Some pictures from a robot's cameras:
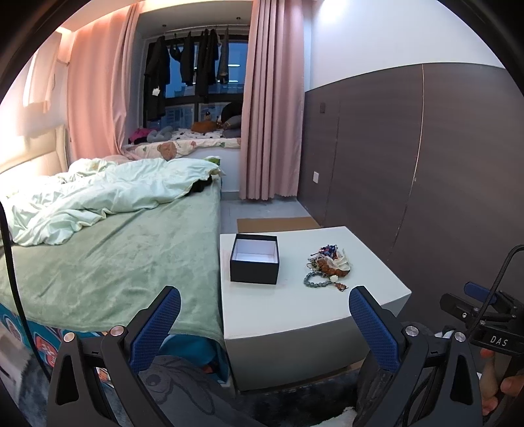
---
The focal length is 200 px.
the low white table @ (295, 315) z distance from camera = 35.4 cm
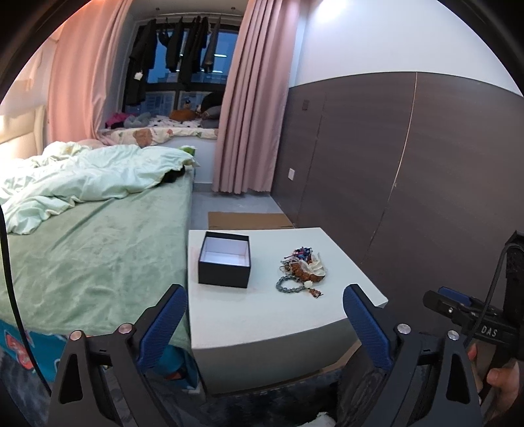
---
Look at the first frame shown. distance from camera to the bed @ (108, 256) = 45.6 cm
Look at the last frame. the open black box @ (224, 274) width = 10.2 cm
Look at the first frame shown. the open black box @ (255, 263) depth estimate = 40.9 cm
